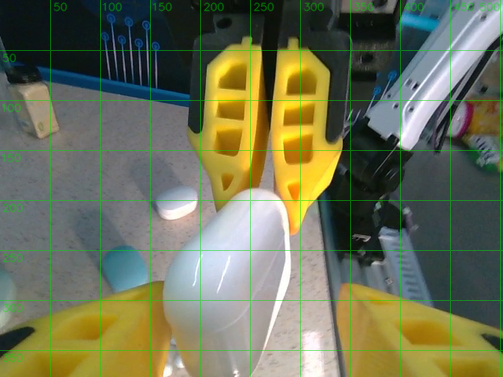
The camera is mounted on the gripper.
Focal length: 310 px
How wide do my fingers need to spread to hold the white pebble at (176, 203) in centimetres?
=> 4.4 cm
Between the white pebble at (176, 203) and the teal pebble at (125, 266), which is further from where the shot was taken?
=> the white pebble
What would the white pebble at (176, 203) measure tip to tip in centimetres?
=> 6.2 cm
